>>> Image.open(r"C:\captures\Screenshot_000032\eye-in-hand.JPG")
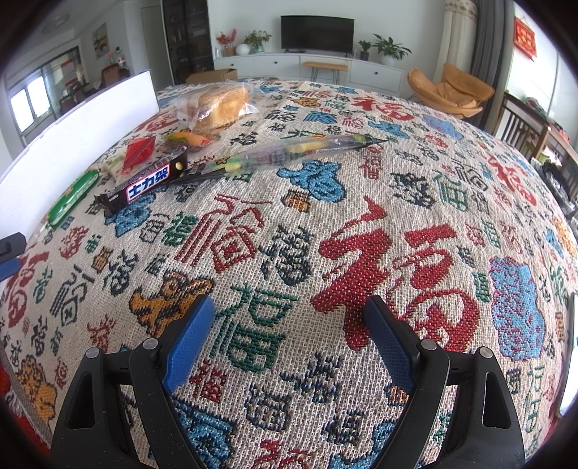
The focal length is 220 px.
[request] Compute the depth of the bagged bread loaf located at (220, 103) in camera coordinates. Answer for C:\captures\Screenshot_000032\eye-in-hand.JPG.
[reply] about 9.0 inches
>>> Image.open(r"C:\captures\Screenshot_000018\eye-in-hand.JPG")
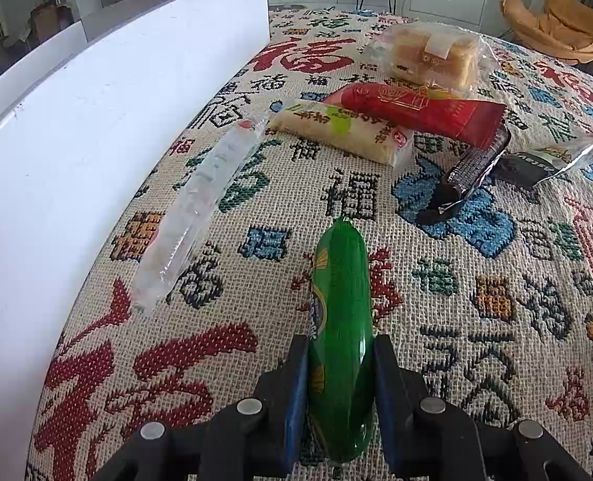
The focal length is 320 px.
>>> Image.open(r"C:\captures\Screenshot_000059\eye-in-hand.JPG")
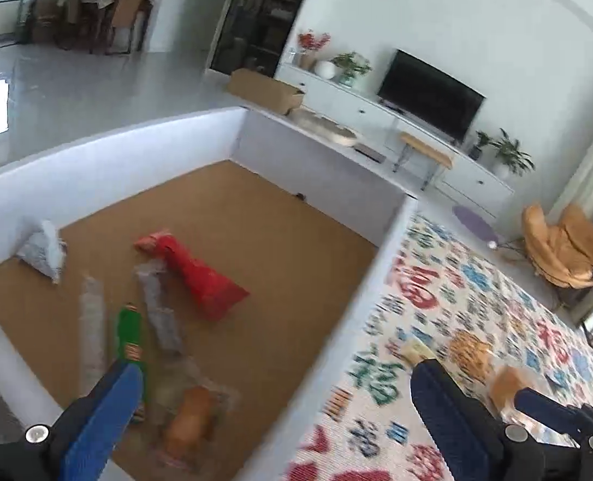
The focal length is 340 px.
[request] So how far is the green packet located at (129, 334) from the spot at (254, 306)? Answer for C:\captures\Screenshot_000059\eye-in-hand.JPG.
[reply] about 4.8 inches
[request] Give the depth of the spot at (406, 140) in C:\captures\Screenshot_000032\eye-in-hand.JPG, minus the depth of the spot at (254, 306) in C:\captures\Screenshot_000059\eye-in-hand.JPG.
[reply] -2.8 inches
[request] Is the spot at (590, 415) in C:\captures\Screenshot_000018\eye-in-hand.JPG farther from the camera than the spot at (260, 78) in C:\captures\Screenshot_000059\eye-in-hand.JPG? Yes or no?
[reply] no
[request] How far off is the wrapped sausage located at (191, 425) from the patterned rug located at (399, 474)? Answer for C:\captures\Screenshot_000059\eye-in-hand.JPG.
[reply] about 7.0 inches
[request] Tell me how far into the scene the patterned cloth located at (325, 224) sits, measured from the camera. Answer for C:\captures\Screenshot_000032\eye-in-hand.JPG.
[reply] about 6.0 inches
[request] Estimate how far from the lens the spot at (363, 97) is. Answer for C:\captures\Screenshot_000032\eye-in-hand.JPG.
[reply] about 14.2 inches
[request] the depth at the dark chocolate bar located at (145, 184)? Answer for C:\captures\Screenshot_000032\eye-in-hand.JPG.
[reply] about 6.6 inches
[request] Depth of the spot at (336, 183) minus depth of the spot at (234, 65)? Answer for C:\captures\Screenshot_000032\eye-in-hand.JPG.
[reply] about -77.9 inches
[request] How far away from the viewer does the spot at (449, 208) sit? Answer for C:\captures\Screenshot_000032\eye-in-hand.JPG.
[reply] about 6.5 inches
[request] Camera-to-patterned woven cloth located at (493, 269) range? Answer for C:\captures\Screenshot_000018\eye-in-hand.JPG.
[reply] about 5.5 inches
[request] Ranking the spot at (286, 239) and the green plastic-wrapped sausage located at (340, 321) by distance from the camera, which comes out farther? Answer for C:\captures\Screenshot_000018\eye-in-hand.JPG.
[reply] the spot at (286, 239)
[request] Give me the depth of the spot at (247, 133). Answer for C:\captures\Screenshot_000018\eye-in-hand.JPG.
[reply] about 7.7 inches
